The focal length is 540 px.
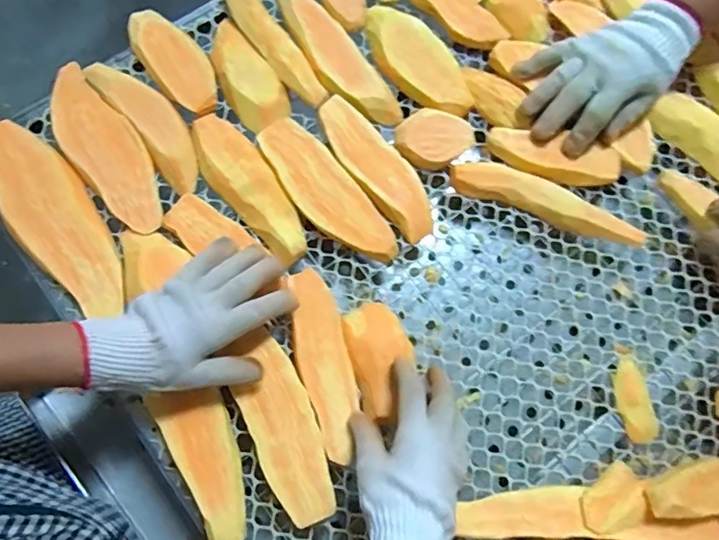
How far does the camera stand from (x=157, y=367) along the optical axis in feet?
1.34

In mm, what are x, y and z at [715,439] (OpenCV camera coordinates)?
(331, 158, 528)

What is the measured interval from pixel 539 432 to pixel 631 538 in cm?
10.6

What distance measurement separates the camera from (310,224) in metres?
0.54

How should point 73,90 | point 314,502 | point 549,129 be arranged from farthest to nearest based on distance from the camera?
1. point 549,129
2. point 73,90
3. point 314,502

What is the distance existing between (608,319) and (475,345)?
0.436 feet

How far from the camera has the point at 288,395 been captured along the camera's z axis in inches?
18.74

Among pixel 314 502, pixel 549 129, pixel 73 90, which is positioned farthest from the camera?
pixel 549 129

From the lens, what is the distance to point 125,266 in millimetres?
493

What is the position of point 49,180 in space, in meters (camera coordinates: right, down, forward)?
(-0.294, -0.085, 0.492)

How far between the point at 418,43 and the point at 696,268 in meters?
0.37

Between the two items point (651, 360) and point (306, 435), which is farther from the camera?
point (651, 360)

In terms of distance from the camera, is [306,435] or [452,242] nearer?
[306,435]

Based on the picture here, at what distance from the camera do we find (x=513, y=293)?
57.3cm

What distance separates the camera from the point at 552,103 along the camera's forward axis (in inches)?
22.48

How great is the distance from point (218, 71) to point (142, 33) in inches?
3.28

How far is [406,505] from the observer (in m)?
0.40

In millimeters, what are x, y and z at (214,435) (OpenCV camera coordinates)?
(-126, 143, 459)

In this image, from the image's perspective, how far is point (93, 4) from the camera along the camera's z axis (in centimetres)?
166.2

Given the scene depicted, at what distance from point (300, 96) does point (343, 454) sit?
0.36 metres

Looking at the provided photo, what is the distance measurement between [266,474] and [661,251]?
451 millimetres

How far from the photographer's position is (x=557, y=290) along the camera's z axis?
56.6 centimetres

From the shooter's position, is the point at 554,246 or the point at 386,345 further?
the point at 554,246
